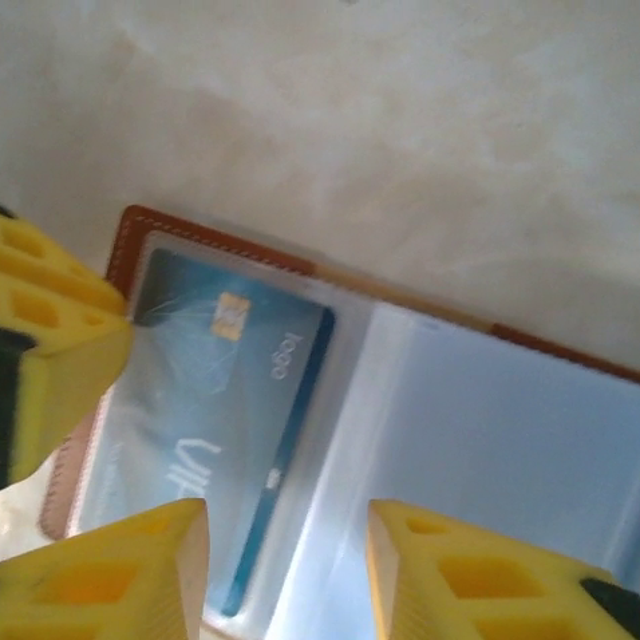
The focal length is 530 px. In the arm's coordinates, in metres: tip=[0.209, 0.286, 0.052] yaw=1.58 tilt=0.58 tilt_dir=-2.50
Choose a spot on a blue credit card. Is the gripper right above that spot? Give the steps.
Blue credit card: pixel (226, 360)
Going straight down, the gripper lands at: (340, 475)
Offset right in the image ≈ -0.030 m
Offset up in the image ≈ 0.027 m
Image right, in the arm's axes = (cos(yaw), sin(yaw)) = (cos(1.58), sin(1.58)) = (-0.009, 1.000)
Image up, in the arm's axes = (-sin(yaw), cos(yaw)) = (-1.000, -0.009)
Move = offset right × image right + offset up × image up = -0.030 × (-0.009, 1.000) + 0.027 × (-1.000, -0.009) = (-0.027, -0.030) m
Goal = tip + move = (0.209, 0.286) + (-0.027, -0.030) = (0.182, 0.256) m
Distance to move = √((-0.027)² + (-0.030)²) = 0.040 m
Lined up (within 0.02 m)? 0.040 ≥ 0.02, so no
